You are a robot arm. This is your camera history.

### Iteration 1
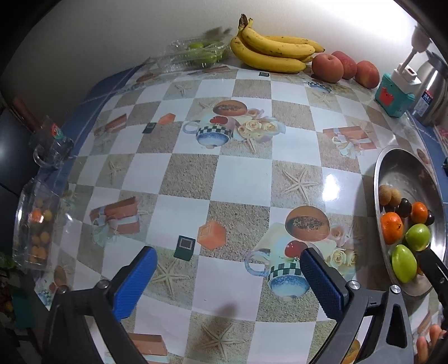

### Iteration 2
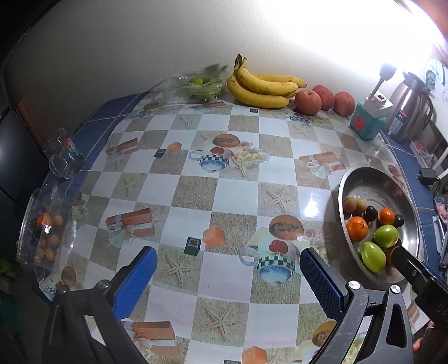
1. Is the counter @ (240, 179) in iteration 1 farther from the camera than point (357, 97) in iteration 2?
no
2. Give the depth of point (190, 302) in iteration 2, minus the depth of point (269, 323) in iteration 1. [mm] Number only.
51
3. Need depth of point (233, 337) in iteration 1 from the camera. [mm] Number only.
133
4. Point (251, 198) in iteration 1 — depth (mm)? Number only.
189
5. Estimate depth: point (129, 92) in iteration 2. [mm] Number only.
506
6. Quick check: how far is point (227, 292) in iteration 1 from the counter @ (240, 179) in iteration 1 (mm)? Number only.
125
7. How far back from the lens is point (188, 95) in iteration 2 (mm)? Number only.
414
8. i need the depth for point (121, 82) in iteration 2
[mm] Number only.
464
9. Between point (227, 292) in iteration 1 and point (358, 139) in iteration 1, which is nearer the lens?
point (227, 292) in iteration 1
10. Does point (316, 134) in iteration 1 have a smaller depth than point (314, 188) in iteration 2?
yes
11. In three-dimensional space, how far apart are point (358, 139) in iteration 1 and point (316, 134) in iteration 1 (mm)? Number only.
81
